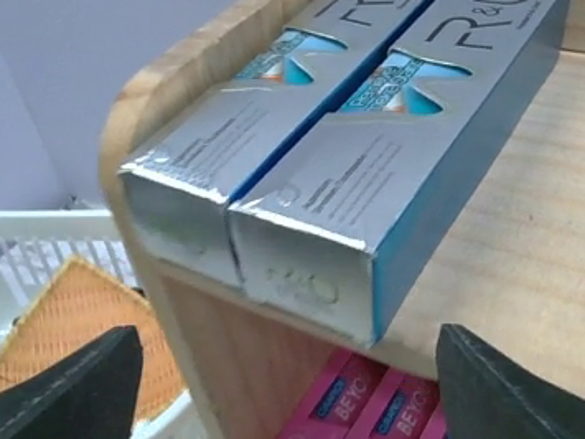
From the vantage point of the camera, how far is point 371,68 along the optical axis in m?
0.24

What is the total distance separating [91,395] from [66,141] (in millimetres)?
914

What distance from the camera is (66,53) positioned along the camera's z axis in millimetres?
831

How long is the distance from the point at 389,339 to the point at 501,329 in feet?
0.11

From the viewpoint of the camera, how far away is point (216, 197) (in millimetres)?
191

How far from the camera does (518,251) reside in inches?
8.35

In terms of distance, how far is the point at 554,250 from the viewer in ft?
0.69

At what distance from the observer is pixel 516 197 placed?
232 mm

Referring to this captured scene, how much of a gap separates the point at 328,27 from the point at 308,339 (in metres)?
0.18

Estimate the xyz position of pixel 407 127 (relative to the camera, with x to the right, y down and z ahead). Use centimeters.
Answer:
(3.6, -2.9, 20.4)

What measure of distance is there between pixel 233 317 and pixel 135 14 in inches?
20.19

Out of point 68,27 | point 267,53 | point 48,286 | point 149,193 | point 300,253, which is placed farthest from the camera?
point 68,27

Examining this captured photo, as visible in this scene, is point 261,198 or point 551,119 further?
point 551,119

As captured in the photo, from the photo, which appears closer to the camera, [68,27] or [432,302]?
[432,302]

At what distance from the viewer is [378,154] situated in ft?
0.64

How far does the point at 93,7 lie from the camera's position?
0.75 meters

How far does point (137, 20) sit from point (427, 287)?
23.59 inches

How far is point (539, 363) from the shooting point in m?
0.18

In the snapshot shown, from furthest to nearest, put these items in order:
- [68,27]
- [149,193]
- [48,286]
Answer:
[68,27] → [48,286] → [149,193]

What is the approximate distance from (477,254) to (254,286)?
7.5 cm

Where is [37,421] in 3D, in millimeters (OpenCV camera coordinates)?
(-37, 30, 94)

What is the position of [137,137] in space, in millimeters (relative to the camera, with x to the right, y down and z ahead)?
(-52, -27, 222)

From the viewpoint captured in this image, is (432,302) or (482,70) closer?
(432,302)
